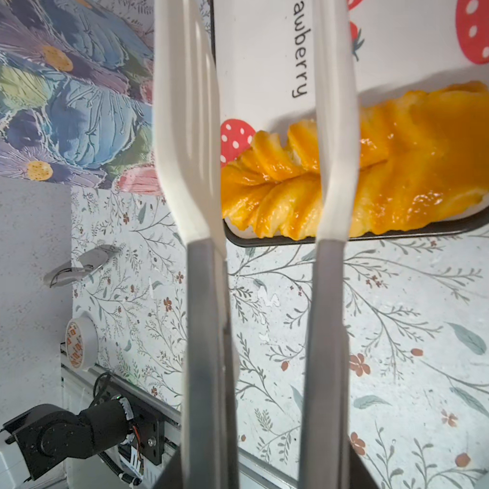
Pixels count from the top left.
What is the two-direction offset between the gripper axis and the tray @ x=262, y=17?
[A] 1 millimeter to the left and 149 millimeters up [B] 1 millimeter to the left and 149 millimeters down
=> [A]
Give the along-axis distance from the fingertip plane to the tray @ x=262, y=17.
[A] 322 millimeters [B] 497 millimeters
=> [A]
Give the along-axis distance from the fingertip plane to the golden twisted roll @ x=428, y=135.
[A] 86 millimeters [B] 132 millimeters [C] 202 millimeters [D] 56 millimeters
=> [B]
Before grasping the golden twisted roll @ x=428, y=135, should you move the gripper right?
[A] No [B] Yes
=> [B]
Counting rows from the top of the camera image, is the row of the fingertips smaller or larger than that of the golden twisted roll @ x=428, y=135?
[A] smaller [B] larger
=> [B]
